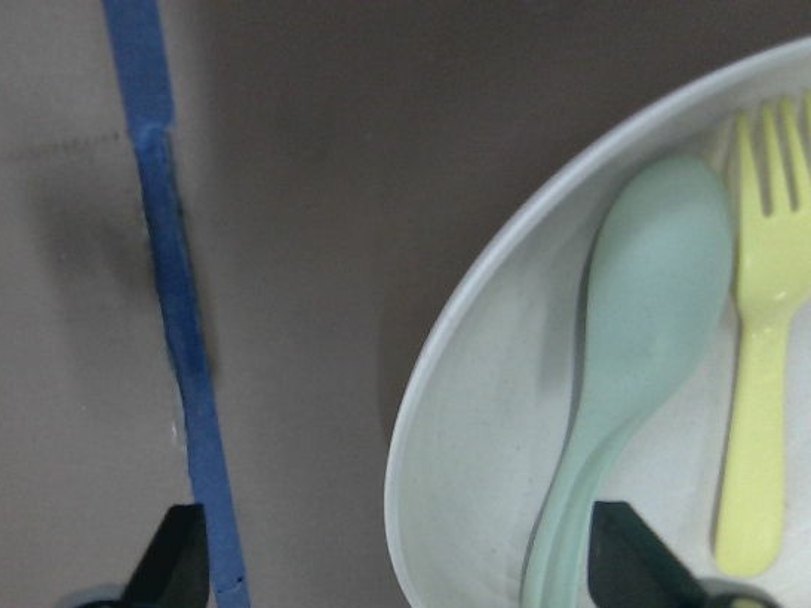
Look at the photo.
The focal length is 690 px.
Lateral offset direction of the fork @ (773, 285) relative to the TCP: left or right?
Right, as far as I can tell.
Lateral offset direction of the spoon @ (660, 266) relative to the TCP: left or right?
Right, as far as I can tell.
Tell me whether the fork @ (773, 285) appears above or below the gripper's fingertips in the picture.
In the picture, the fork @ (773, 285) is above the gripper's fingertips.
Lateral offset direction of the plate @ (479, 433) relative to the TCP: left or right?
Right, as far as I can tell.
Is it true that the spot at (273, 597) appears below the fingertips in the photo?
Yes.
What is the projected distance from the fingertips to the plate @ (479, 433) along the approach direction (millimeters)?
40 mm from the fingertips.
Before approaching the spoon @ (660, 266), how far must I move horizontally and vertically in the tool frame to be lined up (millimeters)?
Move 60 mm to the right and 58 mm up.
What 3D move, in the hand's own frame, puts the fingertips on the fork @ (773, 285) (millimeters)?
The fingertips will meet the fork @ (773, 285) after a gripper-frame move of 90 mm to the right, 52 mm up and 21 mm forward.
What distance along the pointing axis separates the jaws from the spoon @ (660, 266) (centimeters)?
1.3 cm more.
